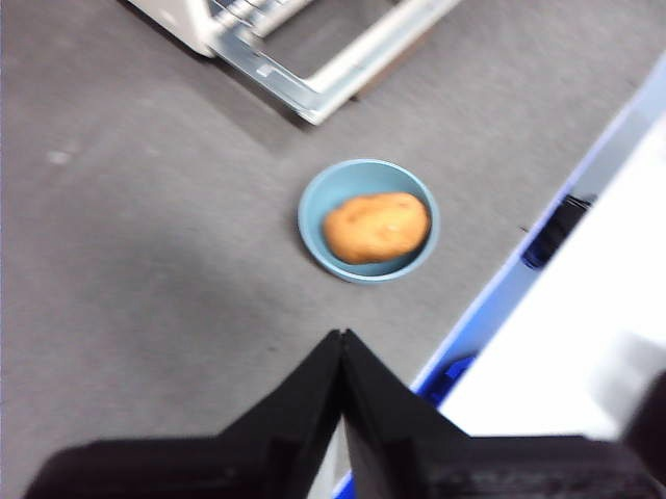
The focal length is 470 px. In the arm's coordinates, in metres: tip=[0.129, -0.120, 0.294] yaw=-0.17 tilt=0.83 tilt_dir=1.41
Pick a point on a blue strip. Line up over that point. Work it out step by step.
Blue strip: at (505, 297)
Where the gripper would land: (349, 451)
Gap right in the picture ~ 0.146 m
Gap up in the picture ~ 0.131 m
Picture right, in the arm's axes = (cos(yaw), sin(yaw)) = (cos(-0.17), sin(-0.17)) = (0.986, -0.169)
Picture up, in the arm's axes = (-sin(yaw), cos(yaw)) = (0.169, 0.986)
Move = gap right * picture right + gap up * picture up = 0.146 * (0.986, -0.169) + 0.131 * (0.169, 0.986) = (0.166, 0.104) m
New position = tip + move = (0.129, -0.120) + (0.166, 0.104) = (0.295, -0.016) m
Distance to move = sqrt(0.166**2 + 0.104**2) = 0.196 m
Lined up before moving (within 0.02 m)? 0.196 >= 0.02, so no
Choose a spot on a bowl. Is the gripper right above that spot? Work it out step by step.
Bowl: at (349, 179)
Where the gripper would land: (349, 451)
Gap right in the picture ~ 0.003 m
Gap up in the picture ~ 0.234 m
Picture right, in the arm's axes = (cos(yaw), sin(yaw)) = (cos(-0.17), sin(-0.17)) = (0.986, -0.169)
Picture up, in the arm's axes = (-sin(yaw), cos(yaw)) = (0.169, 0.986)
Move = gap right * picture right + gap up * picture up = 0.003 * (0.986, -0.169) + 0.234 * (0.169, 0.986) = (0.043, 0.230) m
New position = tip + move = (0.129, -0.120) + (0.043, 0.230) = (0.172, 0.110) m
Distance to move = sqrt(0.043**2 + 0.230**2) = 0.234 m
Lined up (within 0.02 m)? 0.234 >= 0.02, so no
